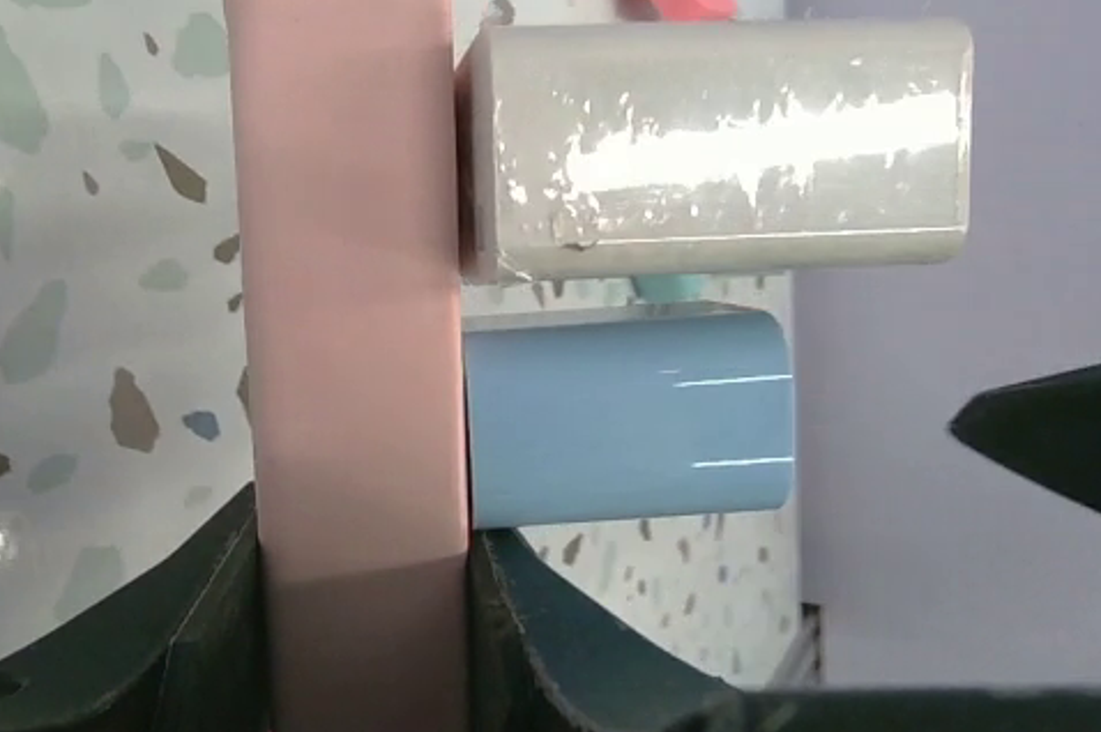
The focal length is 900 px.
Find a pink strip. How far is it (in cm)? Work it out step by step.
Position in the image: (337, 19)
Endpoints: (254, 422), (461, 413)
Span in pixels = √((461 − 254)² + (422 − 413)²) = 207 px
Physical span ≈ 2.5 cm
Depth = focal length × physical span / span in pixels = 900 × 2.5 / 207 = 10.9 cm
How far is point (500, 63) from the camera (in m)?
0.098
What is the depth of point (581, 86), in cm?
9.8
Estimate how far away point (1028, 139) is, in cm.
61.5
